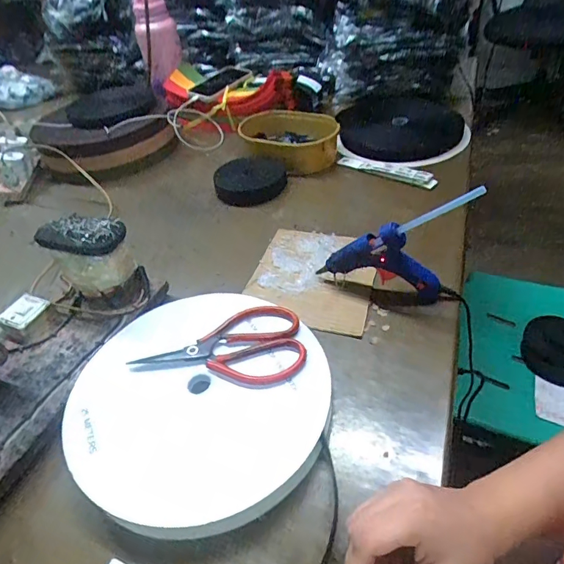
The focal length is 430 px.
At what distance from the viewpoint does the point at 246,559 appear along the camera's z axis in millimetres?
332

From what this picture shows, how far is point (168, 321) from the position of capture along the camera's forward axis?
0.483 m

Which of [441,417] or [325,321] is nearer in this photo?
[441,417]

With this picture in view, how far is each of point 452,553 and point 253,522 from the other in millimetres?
154

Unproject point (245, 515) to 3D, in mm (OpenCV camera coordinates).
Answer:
(-30, 193, 356)

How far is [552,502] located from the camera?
0.304 meters

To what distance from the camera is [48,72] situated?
3.562 ft

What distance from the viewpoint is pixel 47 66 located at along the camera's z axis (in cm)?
107.4

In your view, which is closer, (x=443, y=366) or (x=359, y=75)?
(x=443, y=366)

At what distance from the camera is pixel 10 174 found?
0.753 meters

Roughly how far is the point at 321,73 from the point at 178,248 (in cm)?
55.4

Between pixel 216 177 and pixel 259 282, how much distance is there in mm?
258

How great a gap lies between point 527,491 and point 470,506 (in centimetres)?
5.2

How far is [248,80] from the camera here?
91.8cm

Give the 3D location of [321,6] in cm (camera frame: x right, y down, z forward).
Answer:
(7.6, -52.9, 82.7)

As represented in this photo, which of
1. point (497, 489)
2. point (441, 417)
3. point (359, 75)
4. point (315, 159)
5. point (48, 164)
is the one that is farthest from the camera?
point (359, 75)

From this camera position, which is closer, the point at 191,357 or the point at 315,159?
the point at 191,357

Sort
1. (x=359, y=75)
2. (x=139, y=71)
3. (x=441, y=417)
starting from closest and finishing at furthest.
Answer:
1. (x=441, y=417)
2. (x=359, y=75)
3. (x=139, y=71)

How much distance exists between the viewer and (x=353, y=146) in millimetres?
1153

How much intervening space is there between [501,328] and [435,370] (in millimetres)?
491

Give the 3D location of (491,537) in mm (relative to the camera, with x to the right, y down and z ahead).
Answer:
(139, 169, 286)

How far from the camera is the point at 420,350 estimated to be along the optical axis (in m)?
0.462

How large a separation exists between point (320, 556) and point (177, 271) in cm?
39.4
